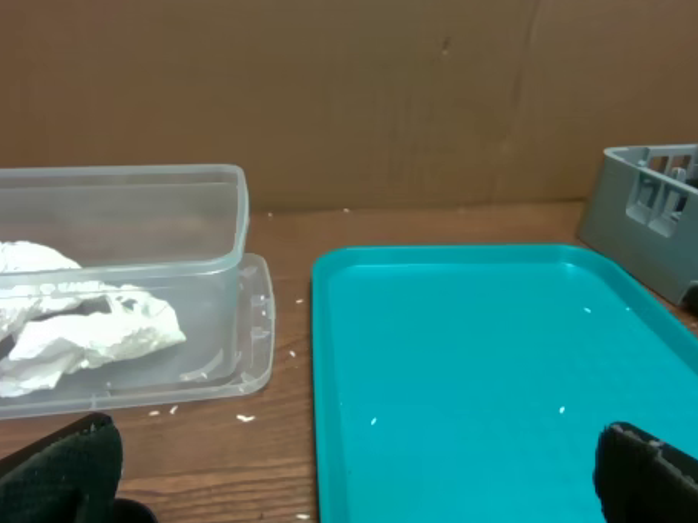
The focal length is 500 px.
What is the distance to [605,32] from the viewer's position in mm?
577

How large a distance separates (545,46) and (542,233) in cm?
21.8

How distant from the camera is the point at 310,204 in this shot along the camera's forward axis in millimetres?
627

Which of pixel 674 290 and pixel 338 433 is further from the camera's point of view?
pixel 674 290

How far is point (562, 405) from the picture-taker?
33.8 centimetres

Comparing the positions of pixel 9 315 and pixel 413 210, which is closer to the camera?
pixel 9 315

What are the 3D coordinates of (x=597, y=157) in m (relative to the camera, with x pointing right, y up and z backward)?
(0.333, 0.140, -0.659)

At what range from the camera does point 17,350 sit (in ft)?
1.02

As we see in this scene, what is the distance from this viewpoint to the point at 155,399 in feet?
1.09

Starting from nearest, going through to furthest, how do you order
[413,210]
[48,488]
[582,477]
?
1. [48,488]
2. [582,477]
3. [413,210]

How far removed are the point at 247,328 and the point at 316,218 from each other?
23.2 cm

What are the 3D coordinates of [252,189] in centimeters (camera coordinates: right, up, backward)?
(-11.7, 8.7, -60.7)

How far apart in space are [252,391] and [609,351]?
0.917 feet

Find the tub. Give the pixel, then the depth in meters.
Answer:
[175,232], 0.454 meters

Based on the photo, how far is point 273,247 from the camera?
1.761 ft

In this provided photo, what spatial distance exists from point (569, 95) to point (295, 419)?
52.0 cm

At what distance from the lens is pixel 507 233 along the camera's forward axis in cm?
58.6

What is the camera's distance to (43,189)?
41.4cm
